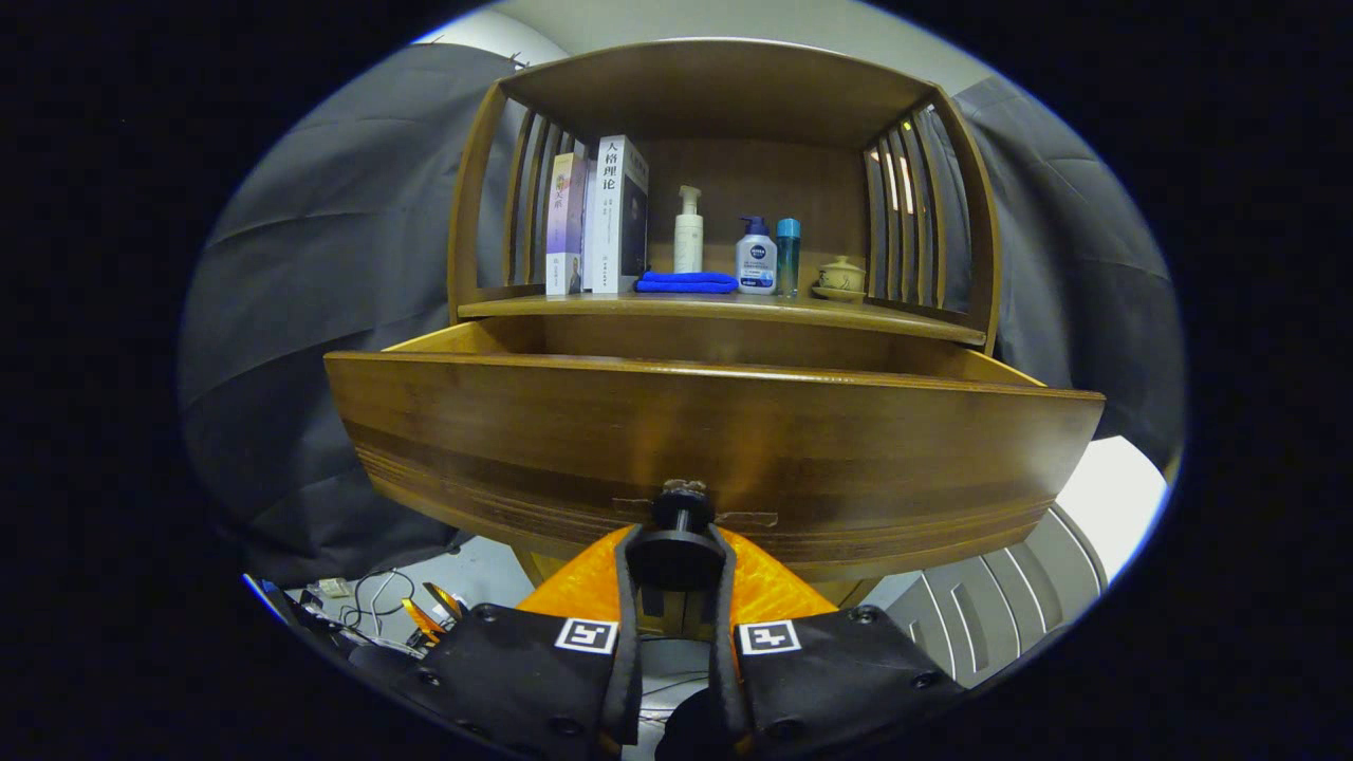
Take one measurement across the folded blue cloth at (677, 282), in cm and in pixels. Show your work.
Physical span ~ 13.7 cm
Endpoints: (636, 282), (738, 282)
Span in pixels = 738 - 636 = 102 px
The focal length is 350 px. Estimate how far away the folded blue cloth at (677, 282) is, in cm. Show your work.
Distance from the camera = focal length * physical span / span in pixels = 350 * 13.7 / 102 = 47.0 cm
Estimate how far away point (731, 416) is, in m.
0.124
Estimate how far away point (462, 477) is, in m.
0.154
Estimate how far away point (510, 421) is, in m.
0.136
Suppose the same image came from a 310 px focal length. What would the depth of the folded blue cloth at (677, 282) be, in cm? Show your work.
Distance from the camera = focal length * physical span / span in pixels = 310 * 13.7 / 102 = 41.6 cm
